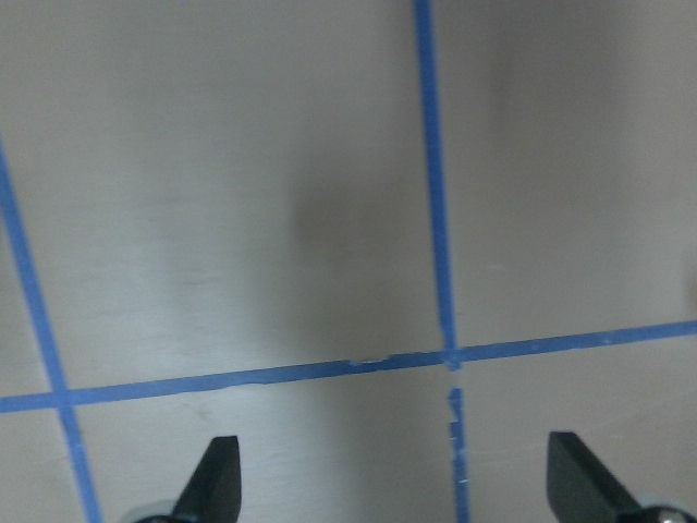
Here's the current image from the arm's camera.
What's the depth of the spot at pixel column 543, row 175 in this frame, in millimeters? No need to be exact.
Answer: About 304 millimeters.
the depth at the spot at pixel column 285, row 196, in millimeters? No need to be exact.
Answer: About 292 millimeters from the camera.
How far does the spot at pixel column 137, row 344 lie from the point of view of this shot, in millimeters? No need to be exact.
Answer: 303 millimeters, roughly.
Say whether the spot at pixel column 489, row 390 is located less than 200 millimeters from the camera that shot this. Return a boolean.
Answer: False
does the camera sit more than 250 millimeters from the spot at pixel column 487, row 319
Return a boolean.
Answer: True
